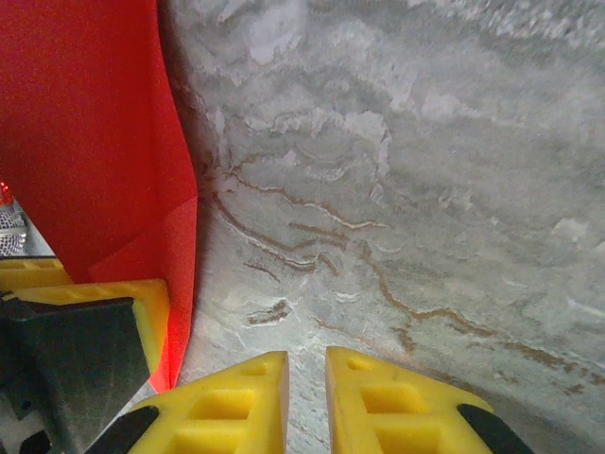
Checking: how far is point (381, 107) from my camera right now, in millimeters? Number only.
92
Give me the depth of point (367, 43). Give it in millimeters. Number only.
92
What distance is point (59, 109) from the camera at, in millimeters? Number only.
136
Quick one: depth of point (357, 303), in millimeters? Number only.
107
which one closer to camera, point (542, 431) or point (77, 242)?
point (542, 431)
